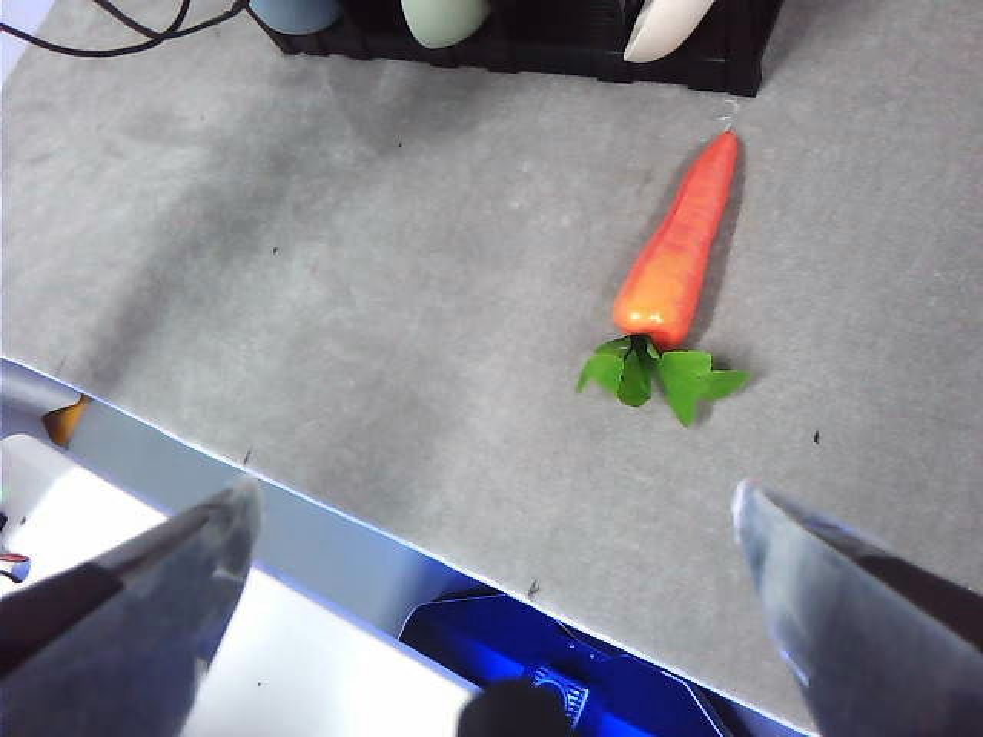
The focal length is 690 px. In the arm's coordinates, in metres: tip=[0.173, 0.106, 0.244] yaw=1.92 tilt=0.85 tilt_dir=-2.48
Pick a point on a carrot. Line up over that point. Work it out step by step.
Carrot: at (675, 252)
Spot straight below the gripper: (663, 612)
Error right in the picture ~ 0.027 m
Error up in the picture ~ 0.177 m
Picture right, in the arm's axes = (cos(yaw), sin(yaw)) = (cos(1.92), sin(1.92)) = (-0.342, 0.940)
Picture up, in the arm's axes = (-sin(yaw), cos(yaw)) = (-0.940, -0.342)
Move = error right * picture right + error up * picture up = 0.027 * (-0.342, 0.940) + 0.177 * (-0.940, -0.342) = (-0.176, -0.035) m
Target = tip + move = (0.173, 0.106) + (-0.176, -0.035) = (-0.003, 0.071) m
Distance to move = sqrt((-0.176)**2 + (-0.035)**2) = 0.179 m
Lined up before moving (within 0.02 m)? 0.179 >= 0.02, so no
